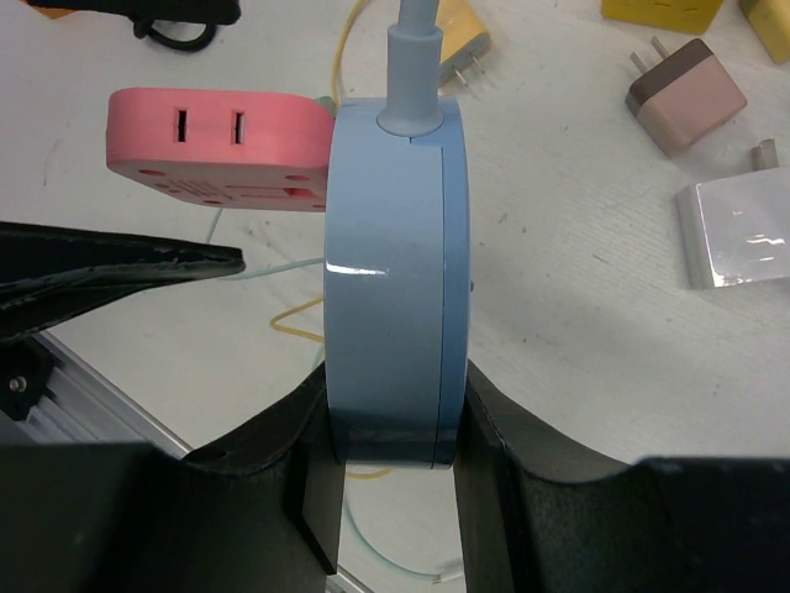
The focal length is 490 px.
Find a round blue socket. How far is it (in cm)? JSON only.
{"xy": [396, 268], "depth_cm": 9.0}
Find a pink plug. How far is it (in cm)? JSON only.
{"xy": [224, 148], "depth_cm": 10.6}
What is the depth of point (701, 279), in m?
0.256
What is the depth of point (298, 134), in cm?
10.7
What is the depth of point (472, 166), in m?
0.310
